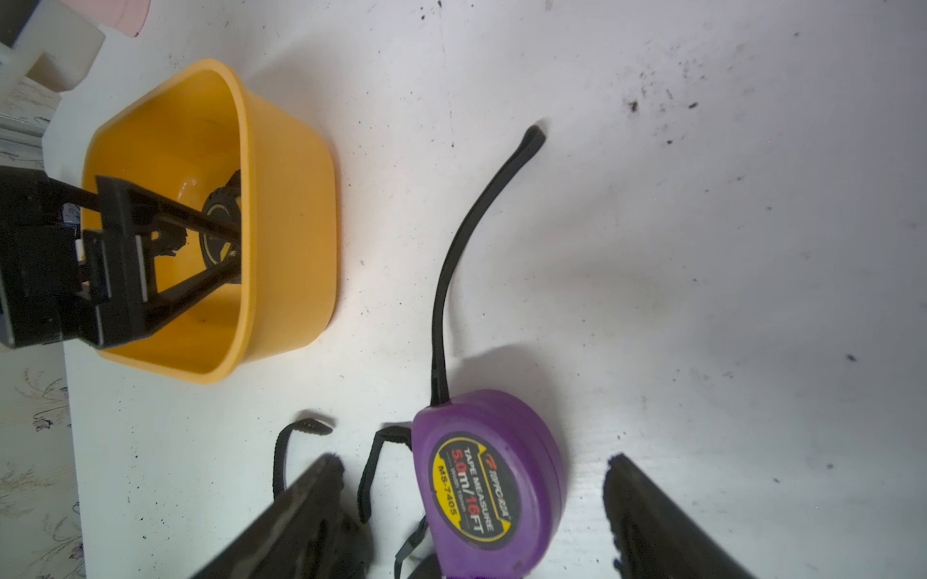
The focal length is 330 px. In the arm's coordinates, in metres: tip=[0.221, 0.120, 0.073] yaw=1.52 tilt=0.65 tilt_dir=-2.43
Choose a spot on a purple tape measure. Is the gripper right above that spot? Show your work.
Purple tape measure: pixel (490, 477)
Spot straight below the gripper: (519, 417)
Offset right in the picture ~ -0.009 m
Offset up in the picture ~ -0.021 m
Picture right, in the arm's axes = (cos(yaw), sin(yaw)) = (cos(1.52), sin(1.52)) = (0.051, 0.999)
Picture up, in the arm's axes = (-sin(yaw), cos(yaw)) = (-0.999, 0.051)
Move = offset right * picture right + offset up * picture up = -0.009 * (0.051, 0.999) + (-0.021) * (-0.999, 0.051) = (0.021, -0.010) m
Target = tip + move = (0.221, 0.120) + (0.021, -0.010) = (0.242, 0.110) m
Distance to move = sqrt(0.021**2 + (-0.010)**2) = 0.023 m
Lined up (within 0.02 m)? 0.023 >= 0.02, so no
